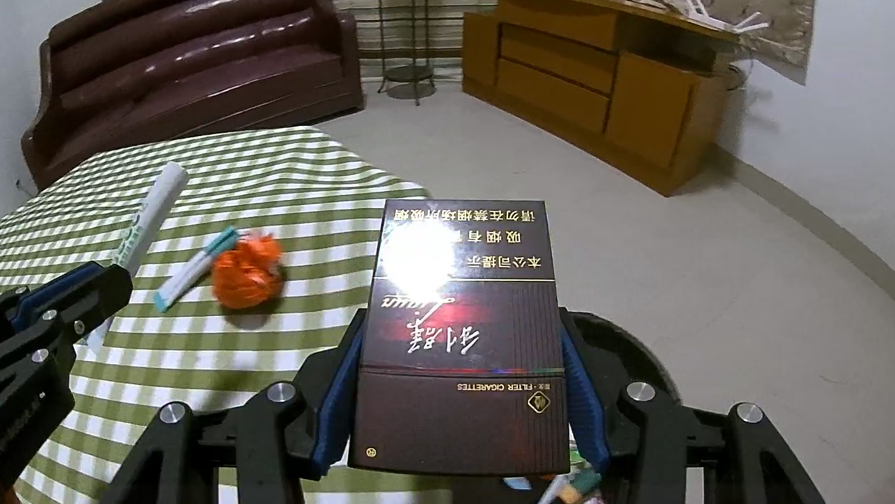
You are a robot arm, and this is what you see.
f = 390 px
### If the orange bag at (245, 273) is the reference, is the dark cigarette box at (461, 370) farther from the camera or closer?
Closer.

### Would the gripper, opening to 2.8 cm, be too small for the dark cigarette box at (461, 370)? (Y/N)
Y.

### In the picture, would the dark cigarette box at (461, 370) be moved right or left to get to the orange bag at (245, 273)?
Left.

